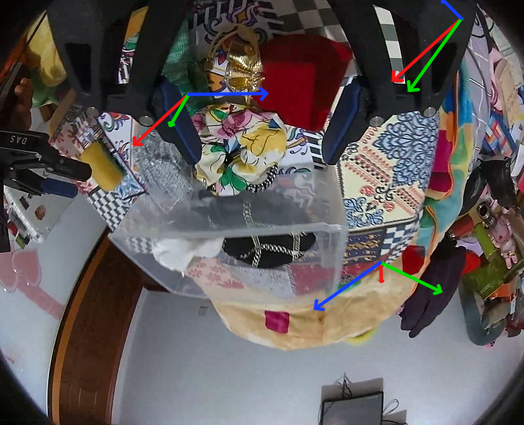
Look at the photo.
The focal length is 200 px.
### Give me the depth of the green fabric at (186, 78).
Around 109 millimetres.

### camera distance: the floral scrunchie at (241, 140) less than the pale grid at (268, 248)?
Yes.

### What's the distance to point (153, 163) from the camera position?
Around 150 millimetres.

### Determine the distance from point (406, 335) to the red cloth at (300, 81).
Around 1581 millimetres.

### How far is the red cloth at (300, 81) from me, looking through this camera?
Around 112 millimetres.

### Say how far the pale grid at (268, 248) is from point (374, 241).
Around 154 millimetres.

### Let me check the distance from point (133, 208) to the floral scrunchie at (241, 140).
Around 175 millimetres.

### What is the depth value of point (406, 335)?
Around 926 millimetres.

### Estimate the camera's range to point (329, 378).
Around 935 millimetres.

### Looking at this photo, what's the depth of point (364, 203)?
Around 204 millimetres.

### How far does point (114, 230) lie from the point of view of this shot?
Around 196 millimetres.

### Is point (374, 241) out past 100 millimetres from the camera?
Yes.

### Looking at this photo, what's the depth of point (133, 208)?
Around 219 millimetres.

